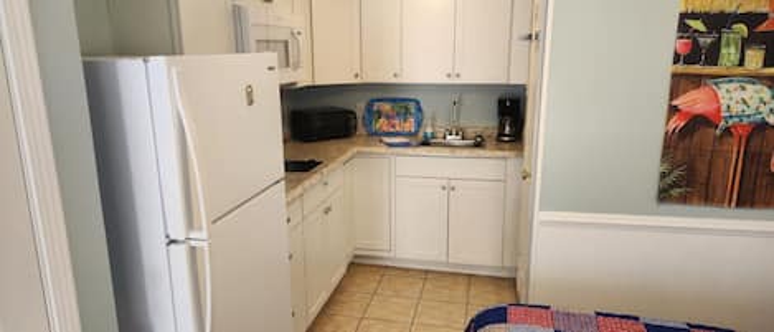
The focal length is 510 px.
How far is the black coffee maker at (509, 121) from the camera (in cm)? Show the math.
Edges: (510, 95), (509, 142)
Real span ≈ 32.1 cm
Span in pixels = sqrt((510 - 509)^2 + (142 - 95)^2) = 47 px
Distance = focal length * real span / span in pixels = 510 * 32.1 / 47 = 348.3 cm
